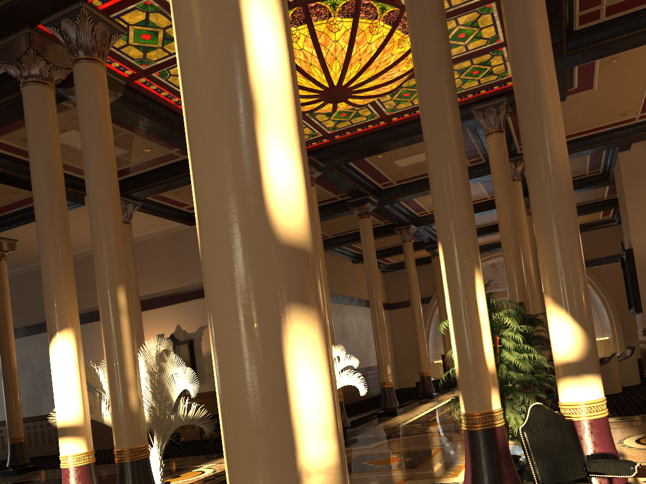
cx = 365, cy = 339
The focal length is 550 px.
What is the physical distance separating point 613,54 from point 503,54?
1.79 metres

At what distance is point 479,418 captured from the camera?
464 centimetres

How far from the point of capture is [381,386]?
14543 millimetres

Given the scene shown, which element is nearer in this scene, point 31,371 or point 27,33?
point 27,33

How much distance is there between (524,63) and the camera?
178 inches

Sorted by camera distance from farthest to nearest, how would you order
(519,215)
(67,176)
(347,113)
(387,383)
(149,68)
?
(387,383) → (519,215) → (67,176) → (347,113) → (149,68)

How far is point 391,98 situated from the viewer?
997 cm

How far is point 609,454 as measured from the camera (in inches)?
170

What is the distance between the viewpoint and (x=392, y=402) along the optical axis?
47.3ft

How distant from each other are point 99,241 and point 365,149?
6.72m

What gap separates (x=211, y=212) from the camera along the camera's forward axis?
1515 millimetres

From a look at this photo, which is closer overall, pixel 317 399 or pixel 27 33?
pixel 317 399

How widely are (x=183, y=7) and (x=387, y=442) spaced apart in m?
8.92

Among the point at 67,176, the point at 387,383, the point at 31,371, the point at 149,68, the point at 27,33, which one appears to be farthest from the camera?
the point at 31,371

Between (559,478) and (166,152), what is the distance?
408 inches

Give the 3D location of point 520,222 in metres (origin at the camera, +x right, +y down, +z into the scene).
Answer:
(3.68, -2.84, 13.25)

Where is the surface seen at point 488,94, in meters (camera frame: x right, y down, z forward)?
(2.24, -4.61, 10.31)

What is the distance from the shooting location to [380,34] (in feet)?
24.5

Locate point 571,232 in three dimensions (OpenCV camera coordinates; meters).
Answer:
(1.64, -0.87, 4.42)

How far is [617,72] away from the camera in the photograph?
405 inches

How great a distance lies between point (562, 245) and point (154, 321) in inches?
564

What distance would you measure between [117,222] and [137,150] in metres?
5.21
